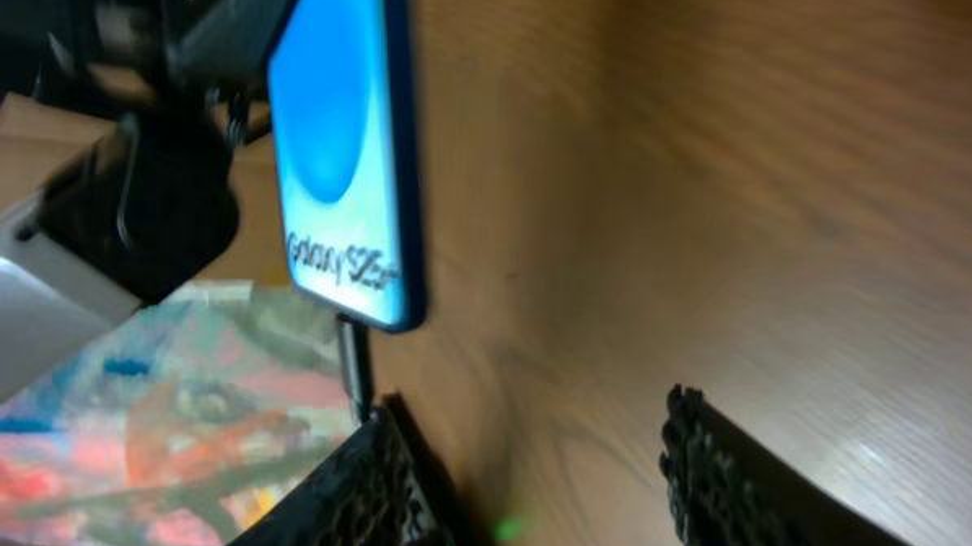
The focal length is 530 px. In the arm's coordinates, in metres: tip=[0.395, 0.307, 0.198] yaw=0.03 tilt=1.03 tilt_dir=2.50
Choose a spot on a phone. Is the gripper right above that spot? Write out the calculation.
Phone: at (342, 61)
Where the gripper would land: (911, 382)
Gap right in the image ≈ -0.026 m
Gap up in the image ≈ 0.077 m
Image right, in the arm's axes = (cos(yaw), sin(yaw)) = (cos(0.03), sin(0.03)) = (1.000, 0.030)
Image up, in the arm's axes = (-sin(yaw), cos(yaw)) = (-0.030, 1.000)
Move = gap right × image right + gap up × image up = -0.026 × (1.000, 0.030) + 0.077 × (-0.030, 1.000) = (-0.028, 0.076) m
New position = tip + move = (0.395, 0.307) + (-0.028, 0.076) = (0.367, 0.383) m
Distance to move = √((-0.028)² + 0.076²) = 0.081 m
Lined up (within 0.02 m)? 0.081 ≥ 0.02, so no
